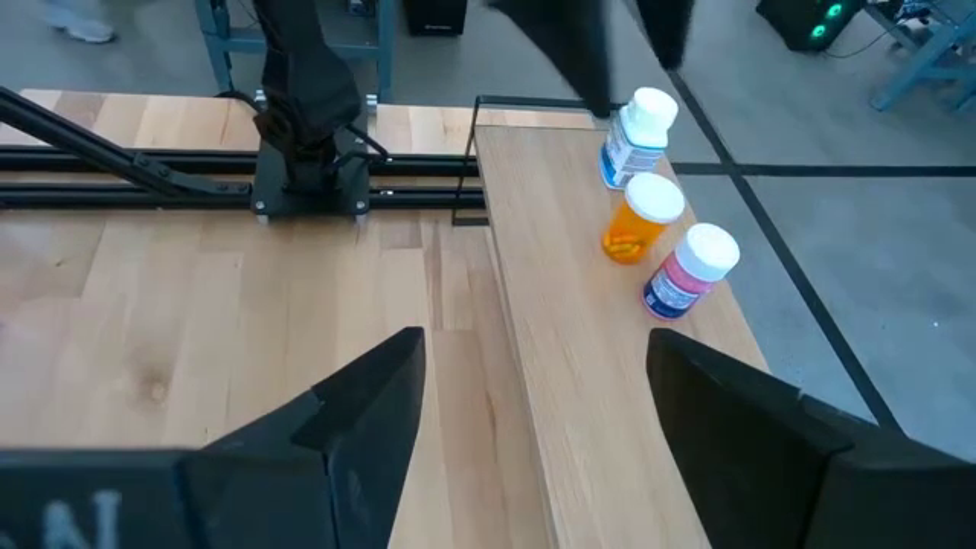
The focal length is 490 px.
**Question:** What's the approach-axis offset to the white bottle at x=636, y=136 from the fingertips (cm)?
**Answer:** Around 34.1 centimetres.

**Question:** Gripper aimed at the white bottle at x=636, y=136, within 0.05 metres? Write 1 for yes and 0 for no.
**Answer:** 0

